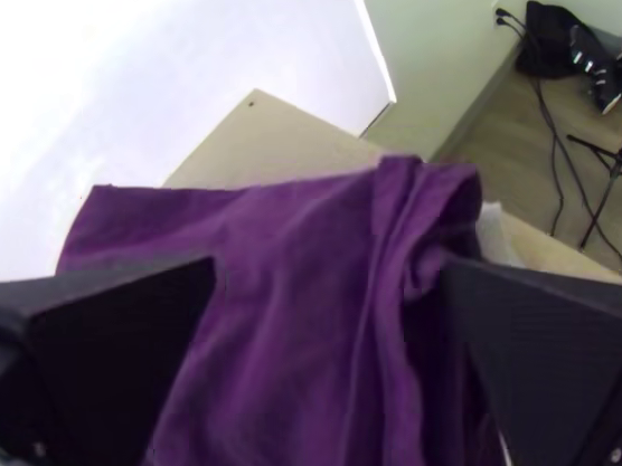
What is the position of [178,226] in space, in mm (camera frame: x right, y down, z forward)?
(-86, -2, 242)

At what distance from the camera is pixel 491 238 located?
212 millimetres

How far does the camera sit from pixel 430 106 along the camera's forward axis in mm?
991

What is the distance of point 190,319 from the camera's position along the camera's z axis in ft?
0.299

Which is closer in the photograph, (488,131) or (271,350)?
(271,350)

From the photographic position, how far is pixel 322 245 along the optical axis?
22.9cm

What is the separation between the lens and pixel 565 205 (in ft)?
3.541

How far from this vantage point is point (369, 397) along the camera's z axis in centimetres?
17.8

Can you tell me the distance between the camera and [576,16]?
1098 mm

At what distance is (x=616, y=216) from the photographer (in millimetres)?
988

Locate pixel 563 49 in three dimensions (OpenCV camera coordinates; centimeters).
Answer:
(100.7, -69.2, 115.5)

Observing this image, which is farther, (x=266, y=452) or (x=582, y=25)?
(x=582, y=25)

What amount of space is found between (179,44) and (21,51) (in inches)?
8.53

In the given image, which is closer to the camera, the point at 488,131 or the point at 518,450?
the point at 518,450

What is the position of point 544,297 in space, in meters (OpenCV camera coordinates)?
(0.042, 0.014, 0.061)

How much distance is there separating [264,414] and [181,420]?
2.23 inches

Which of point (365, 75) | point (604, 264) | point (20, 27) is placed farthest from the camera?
point (604, 264)

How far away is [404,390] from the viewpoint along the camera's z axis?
167 mm

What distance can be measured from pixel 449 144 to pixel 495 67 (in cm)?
34.4

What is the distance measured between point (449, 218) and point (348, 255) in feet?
0.206

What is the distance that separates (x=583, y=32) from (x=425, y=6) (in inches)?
36.76

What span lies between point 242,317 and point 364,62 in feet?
2.107

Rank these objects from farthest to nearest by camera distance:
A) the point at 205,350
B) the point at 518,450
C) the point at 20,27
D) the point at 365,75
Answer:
the point at 365,75 > the point at 20,27 > the point at 205,350 > the point at 518,450
